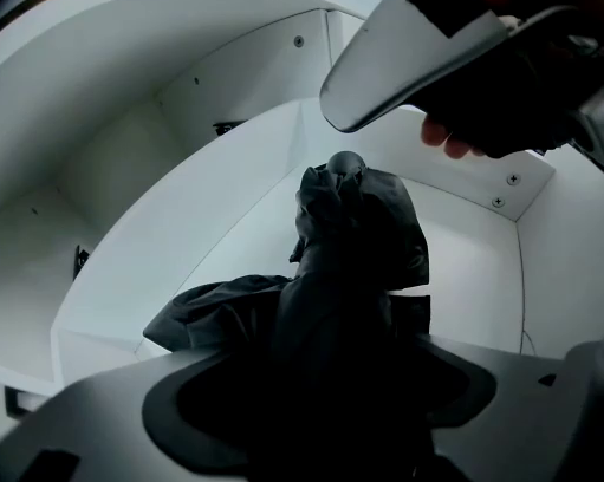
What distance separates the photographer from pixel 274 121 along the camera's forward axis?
0.17 metres

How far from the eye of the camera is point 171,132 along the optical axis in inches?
17.90

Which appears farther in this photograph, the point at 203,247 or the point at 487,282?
the point at 203,247

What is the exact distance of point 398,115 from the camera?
0.14m

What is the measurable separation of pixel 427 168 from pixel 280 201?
0.16 m

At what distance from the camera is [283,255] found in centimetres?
14.1

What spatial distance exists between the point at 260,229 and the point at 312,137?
0.484 ft

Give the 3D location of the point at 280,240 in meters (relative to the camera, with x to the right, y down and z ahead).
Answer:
(-0.018, -0.001, 0.150)

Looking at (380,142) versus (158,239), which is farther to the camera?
(380,142)

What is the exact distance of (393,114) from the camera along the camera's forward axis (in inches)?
5.62

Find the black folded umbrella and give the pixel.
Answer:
(350, 261)

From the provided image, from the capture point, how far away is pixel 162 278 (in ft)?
0.43

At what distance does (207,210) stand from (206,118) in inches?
13.59

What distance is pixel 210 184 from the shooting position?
14.7cm

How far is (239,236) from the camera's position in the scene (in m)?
0.16

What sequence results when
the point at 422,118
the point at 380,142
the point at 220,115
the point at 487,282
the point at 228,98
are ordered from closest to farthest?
the point at 487,282
the point at 422,118
the point at 380,142
the point at 228,98
the point at 220,115

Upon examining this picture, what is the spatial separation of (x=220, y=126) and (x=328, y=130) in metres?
0.28

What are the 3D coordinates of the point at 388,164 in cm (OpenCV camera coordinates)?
(9.9, -9.1, 18.6)
